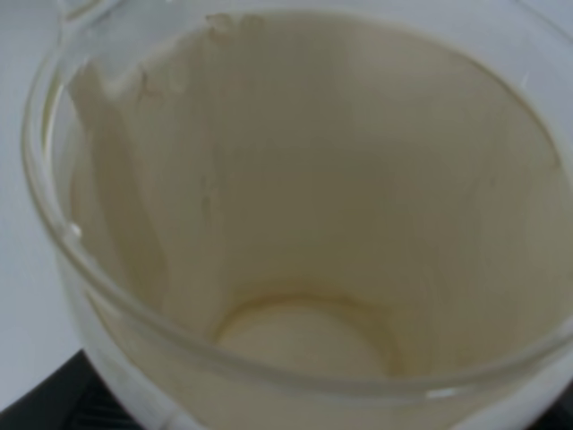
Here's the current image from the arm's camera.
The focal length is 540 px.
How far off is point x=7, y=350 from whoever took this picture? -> Looks like 0.250 meters.
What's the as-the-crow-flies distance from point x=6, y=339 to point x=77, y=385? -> ~0.192 meters
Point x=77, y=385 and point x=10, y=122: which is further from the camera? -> Point x=10, y=122 is more distant.
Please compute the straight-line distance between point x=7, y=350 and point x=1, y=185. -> Looks like 0.076 meters.
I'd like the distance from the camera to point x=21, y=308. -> That's 0.256 meters.
